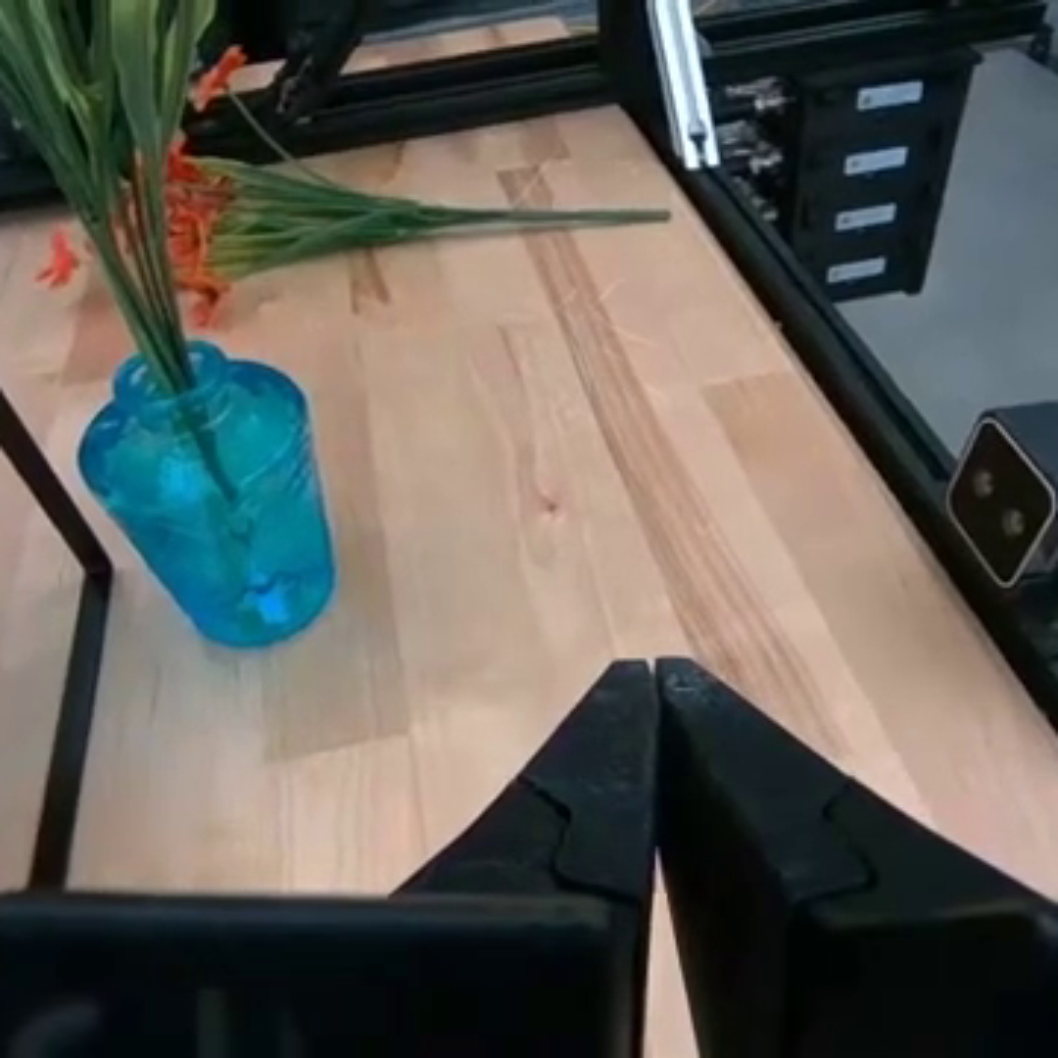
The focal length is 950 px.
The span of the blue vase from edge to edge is 6.7cm.
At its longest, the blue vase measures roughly 10.4cm.
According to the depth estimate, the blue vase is 28.1cm from the camera.
